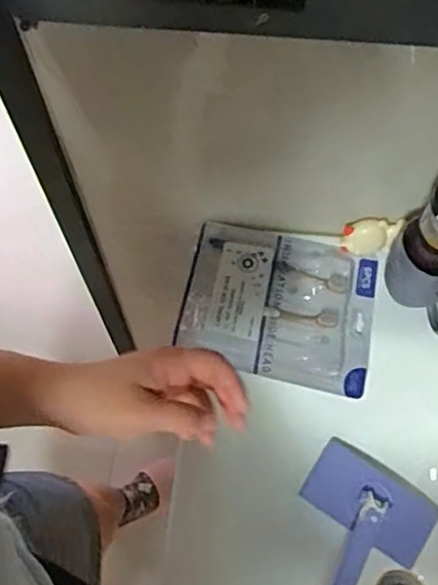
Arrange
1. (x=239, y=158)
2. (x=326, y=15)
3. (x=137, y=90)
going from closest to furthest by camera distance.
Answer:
(x=326, y=15), (x=137, y=90), (x=239, y=158)

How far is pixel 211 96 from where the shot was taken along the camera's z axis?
2.162 feet

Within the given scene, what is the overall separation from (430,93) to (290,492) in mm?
485

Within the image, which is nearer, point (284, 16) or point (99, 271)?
point (284, 16)

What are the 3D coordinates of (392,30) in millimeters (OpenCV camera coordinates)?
(111, -168, 394)

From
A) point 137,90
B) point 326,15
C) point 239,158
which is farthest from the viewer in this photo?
point 239,158

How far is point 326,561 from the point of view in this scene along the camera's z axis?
0.721m

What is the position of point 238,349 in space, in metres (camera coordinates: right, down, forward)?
(0.022, 0.063, 0.692)

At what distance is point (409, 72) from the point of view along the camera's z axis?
618mm

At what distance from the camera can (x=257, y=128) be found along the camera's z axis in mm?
689

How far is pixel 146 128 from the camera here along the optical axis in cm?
67.4

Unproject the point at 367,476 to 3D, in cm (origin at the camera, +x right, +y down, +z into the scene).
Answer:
(18.7, 23.1, 77.8)

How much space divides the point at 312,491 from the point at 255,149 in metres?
0.417

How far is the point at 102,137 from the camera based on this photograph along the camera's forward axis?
664 millimetres

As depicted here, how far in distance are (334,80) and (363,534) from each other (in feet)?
1.655

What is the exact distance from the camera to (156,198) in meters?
0.743

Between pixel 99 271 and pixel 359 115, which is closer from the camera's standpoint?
pixel 359 115

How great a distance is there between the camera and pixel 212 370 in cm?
43.0

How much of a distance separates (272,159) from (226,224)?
105 mm

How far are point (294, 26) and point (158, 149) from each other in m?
0.321

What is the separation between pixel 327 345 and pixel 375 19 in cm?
40.3

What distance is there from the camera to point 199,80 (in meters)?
0.636

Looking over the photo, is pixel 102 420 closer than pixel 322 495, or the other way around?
pixel 102 420
